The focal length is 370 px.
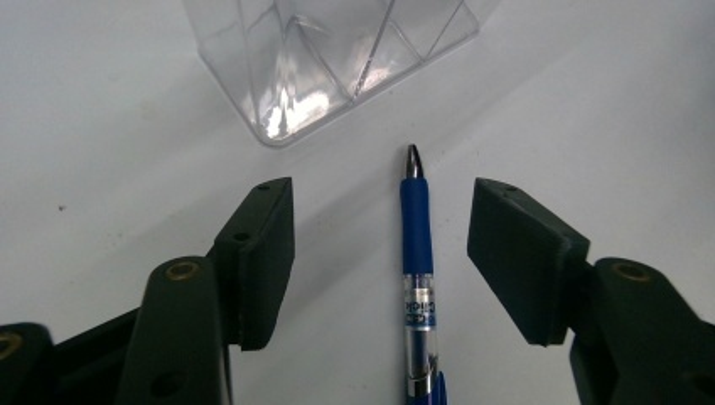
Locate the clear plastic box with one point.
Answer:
(321, 58)

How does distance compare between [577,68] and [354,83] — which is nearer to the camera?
[354,83]

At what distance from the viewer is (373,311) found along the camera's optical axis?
0.14 metres

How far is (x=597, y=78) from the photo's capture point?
0.19 metres

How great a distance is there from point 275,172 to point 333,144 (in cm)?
2.7

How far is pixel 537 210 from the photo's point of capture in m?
0.09

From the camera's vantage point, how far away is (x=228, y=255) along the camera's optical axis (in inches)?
2.84

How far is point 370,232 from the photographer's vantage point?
0.15 meters

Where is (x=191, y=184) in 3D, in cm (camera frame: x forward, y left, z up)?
(14.1, 6.4, 0.7)

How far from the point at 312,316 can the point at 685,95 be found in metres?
0.23

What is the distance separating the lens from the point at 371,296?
0.14 m

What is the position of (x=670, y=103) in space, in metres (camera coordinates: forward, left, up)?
(0.198, -0.170, 0.054)

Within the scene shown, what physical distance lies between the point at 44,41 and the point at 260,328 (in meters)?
0.15

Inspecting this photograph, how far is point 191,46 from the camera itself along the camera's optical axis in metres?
0.15

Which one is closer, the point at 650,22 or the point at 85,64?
the point at 85,64

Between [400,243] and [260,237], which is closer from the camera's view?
[260,237]

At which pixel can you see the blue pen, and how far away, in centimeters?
(417, 253), 14.2 centimeters

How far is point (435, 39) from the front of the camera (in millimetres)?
160

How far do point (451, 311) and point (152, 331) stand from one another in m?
0.12
